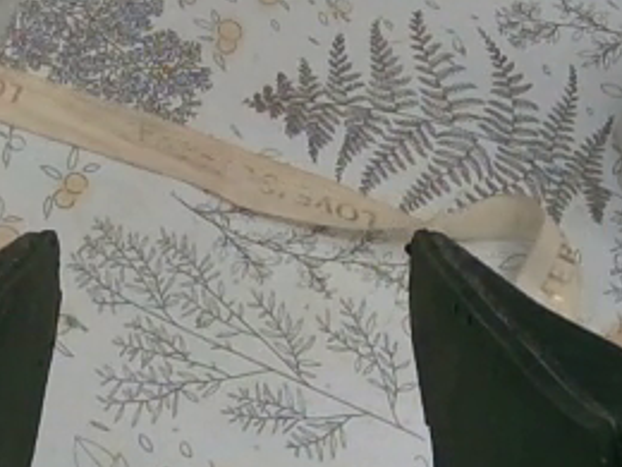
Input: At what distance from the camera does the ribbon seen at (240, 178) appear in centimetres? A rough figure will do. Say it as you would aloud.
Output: Thirty-nine centimetres.
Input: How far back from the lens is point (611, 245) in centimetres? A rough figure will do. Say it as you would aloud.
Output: Forty centimetres.
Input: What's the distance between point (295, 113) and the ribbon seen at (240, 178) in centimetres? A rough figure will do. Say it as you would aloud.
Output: Four centimetres.
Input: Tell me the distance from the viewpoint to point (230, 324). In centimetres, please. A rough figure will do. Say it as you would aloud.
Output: Thirty-eight centimetres.
